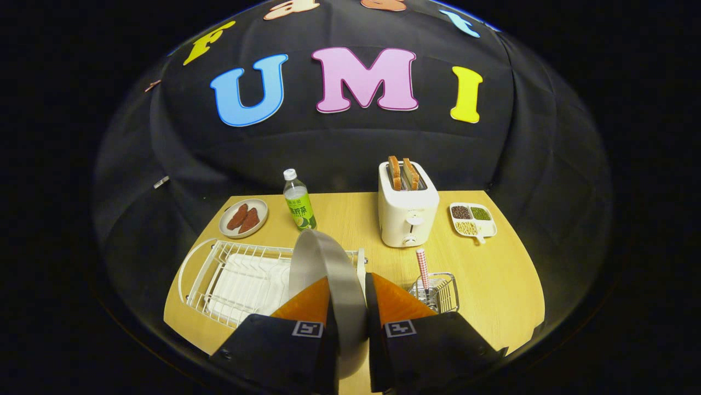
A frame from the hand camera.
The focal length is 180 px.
The pale wooden counter seen at [493, 285] appears at a camera distance of 28.9 cm.
The red-checked handle seen at [422, 267] appears at a camera distance of 25.3 cm.
The spot at [245, 186] appears at a camera distance of 69.2 cm.
The spot at [237, 230] appears at a camera distance of 48.2 cm.
